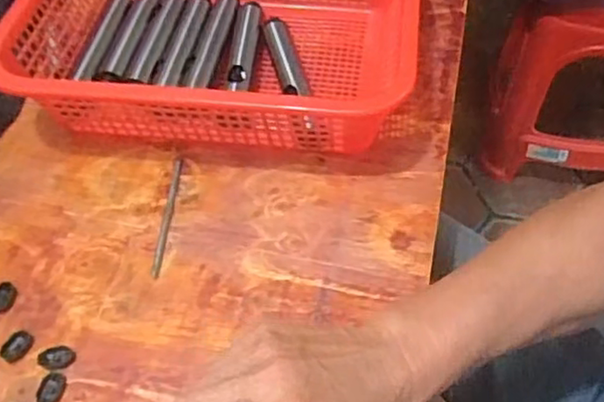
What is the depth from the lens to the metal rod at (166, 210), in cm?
51.2
